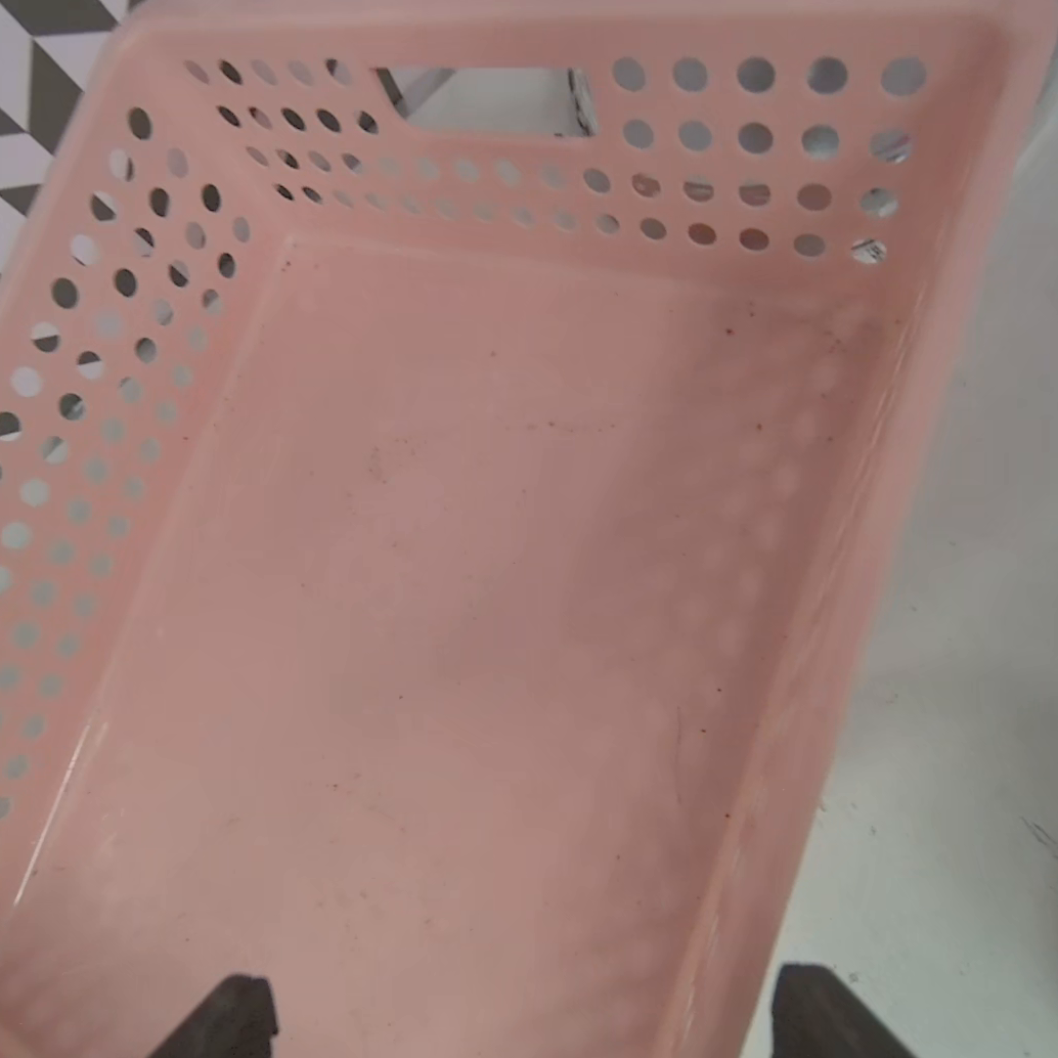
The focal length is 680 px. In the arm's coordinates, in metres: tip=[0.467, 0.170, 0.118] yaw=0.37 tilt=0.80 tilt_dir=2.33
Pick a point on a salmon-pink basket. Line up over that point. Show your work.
Salmon-pink basket: at (349, 641)
Where the gripper would land: (626, 903)
Error right in the picture ≈ -0.089 m
Error up in the picture ≈ 0.073 m
Picture right, in the arm's axes = (cos(yaw), sin(yaw)) = (cos(0.37), sin(0.37)) = (0.932, 0.362)
Picture up, in the arm's axes = (-sin(yaw), cos(yaw)) = (-0.362, 0.932)
Move = error right * picture right + error up * picture up = -0.089 * (0.932, 0.362) + 0.073 * (-0.362, 0.932) = (-0.109, 0.036) m
Target = tip + move = (0.467, 0.170) + (-0.109, 0.036) = (0.358, 0.206) m
Distance to move = sqrt((-0.109)^2 + 0.036^2) = 0.115 m
Already lined up (within 0.02 m)? 0.115 >= 0.02, so no
